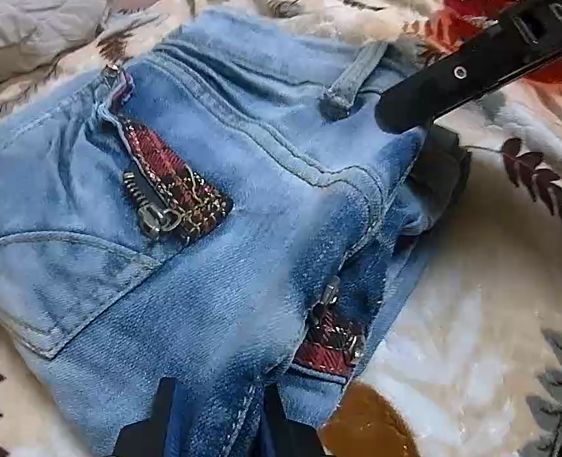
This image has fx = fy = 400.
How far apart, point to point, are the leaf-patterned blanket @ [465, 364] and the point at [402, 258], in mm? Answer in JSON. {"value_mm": 54}
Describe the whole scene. A piece of folded denim clothing with zips and plaid trim lies on a soft cream fabric printed with leaves. Black gripper parts show at the bottom edge, and another dark, arm-like part reaches in from the upper right.
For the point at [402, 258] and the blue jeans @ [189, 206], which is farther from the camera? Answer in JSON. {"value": "point at [402, 258]"}
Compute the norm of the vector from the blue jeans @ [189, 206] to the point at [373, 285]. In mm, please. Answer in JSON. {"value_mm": 71}
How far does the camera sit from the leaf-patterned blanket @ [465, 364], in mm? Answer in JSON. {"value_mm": 151}
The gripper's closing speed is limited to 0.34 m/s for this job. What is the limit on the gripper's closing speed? 0.34 m/s
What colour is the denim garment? The denim garment is light to medium blue.
